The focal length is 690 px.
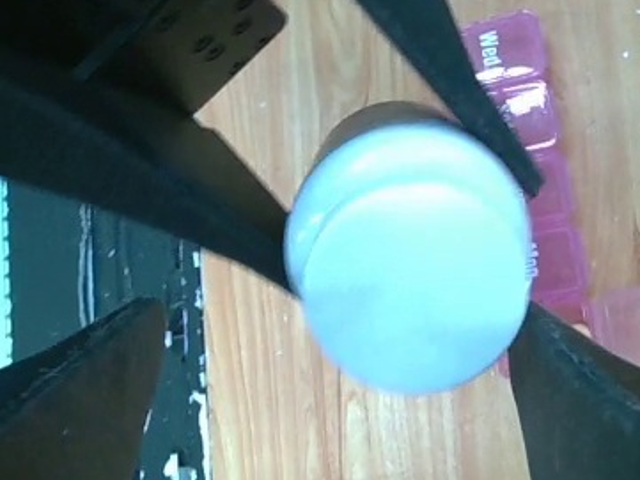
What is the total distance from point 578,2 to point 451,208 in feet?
0.69

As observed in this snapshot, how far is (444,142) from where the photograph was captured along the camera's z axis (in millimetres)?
130

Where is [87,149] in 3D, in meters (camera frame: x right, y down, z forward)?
(-0.044, -0.017, 0.134)

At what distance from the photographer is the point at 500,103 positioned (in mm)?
266

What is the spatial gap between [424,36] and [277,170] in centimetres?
19.5

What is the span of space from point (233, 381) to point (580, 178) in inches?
7.21

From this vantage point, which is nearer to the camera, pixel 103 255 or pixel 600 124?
pixel 600 124

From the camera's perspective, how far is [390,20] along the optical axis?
0.442 feet

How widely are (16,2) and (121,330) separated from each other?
0.06 m

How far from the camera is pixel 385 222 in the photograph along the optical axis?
4.44 inches

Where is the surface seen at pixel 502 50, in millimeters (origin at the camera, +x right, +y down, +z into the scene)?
(72, -75, 267)

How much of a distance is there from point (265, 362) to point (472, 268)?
0.23 m

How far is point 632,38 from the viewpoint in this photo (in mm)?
270

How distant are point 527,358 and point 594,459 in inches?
1.45

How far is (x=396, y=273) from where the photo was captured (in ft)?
0.38

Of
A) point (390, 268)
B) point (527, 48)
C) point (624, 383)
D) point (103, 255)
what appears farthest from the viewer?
point (103, 255)

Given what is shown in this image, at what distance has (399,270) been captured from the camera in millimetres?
115

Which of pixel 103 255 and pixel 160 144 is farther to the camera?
pixel 103 255

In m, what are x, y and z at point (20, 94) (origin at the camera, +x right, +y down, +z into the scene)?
(-0.051, -0.025, 0.120)

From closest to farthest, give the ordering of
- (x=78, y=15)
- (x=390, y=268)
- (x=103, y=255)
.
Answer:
(x=390, y=268) < (x=78, y=15) < (x=103, y=255)

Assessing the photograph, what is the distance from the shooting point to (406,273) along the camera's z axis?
115 millimetres

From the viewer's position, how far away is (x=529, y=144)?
10.30 inches

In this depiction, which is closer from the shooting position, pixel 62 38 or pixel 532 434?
pixel 532 434
